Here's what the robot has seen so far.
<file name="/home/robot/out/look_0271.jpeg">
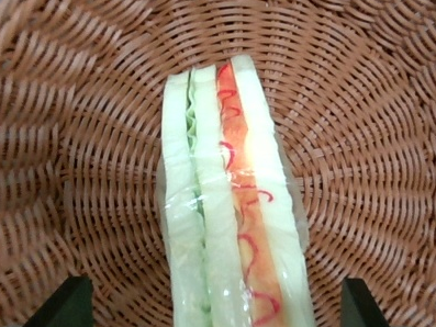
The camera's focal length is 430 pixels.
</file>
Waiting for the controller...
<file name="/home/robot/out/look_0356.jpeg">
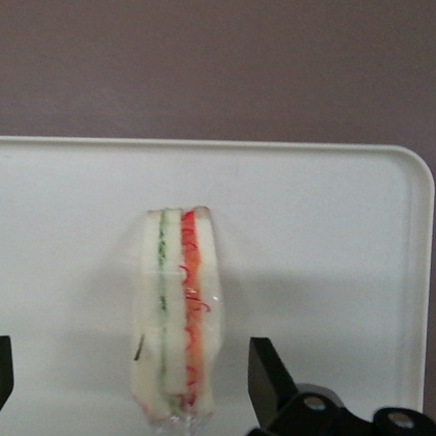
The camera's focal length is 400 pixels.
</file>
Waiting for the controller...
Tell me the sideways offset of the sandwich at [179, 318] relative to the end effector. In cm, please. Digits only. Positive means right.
2.1

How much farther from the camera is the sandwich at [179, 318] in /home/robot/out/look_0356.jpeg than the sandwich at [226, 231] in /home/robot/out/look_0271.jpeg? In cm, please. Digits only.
6.6

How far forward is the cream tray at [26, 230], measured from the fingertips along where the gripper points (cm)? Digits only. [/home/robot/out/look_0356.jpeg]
15.5

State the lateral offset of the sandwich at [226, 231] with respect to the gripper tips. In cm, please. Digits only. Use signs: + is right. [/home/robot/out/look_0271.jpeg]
0.3

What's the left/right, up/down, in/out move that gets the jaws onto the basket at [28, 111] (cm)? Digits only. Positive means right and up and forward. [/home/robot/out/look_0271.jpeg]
(-10.1, 6.2, 6.4)

